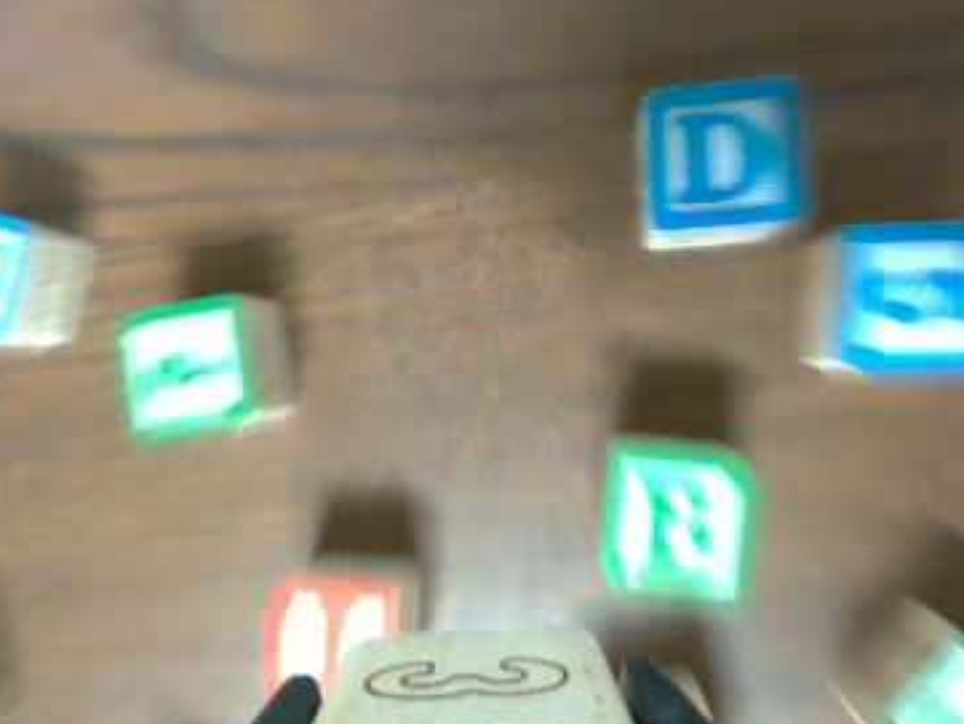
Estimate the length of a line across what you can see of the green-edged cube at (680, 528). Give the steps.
Actual size ≈ 3.4 cm
Edges: (674, 596), (688, 445)
Size in the image = √((688 - 674)² + (596 - 445)²) = 152 px
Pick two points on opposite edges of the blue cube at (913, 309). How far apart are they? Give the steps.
Actual size ≈ 3.2 cm
Edges: (913, 223), (913, 378)
Size in the image = 378 - 223 = 155 px
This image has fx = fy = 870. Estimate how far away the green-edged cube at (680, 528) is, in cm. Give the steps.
Distance from the camera = focal length · actual size / size in the image = 870 · 3.4 / 152 = 19.5 cm
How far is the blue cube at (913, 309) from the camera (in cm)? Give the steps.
Distance from the camera = focal length · actual size / size in the image = 870 · 3.2 / 155 = 18.0 cm
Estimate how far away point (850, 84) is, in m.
0.21
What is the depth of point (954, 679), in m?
0.18
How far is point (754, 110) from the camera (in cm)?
18.2
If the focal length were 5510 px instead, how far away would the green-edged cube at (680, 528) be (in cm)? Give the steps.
Distance from the camera = focal length · actual size / size in the image = 5510 · 3.4 / 152 = 123.2 cm
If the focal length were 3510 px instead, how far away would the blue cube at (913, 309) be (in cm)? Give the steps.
Distance from the camera = focal length · actual size / size in the image = 3510 · 3.2 / 155 = 72.5 cm
